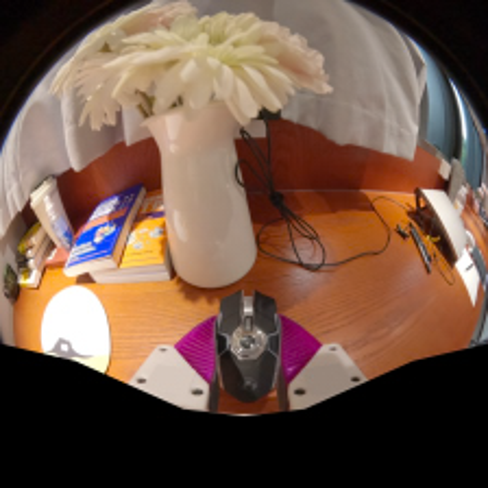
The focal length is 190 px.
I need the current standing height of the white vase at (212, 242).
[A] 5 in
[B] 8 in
[B]
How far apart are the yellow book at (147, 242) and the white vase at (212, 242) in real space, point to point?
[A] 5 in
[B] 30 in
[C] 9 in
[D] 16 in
[A]
